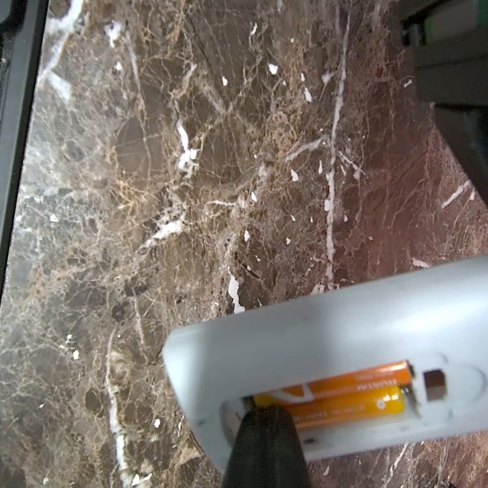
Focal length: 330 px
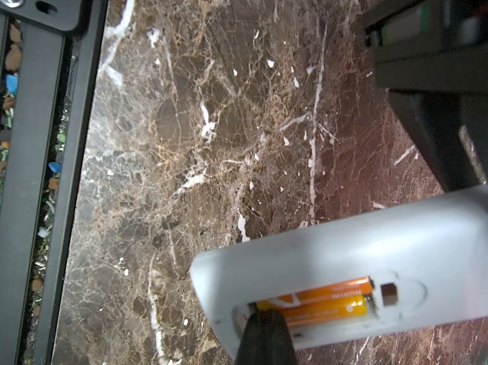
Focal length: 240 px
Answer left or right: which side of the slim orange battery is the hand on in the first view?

Left.

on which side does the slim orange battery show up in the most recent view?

Right.

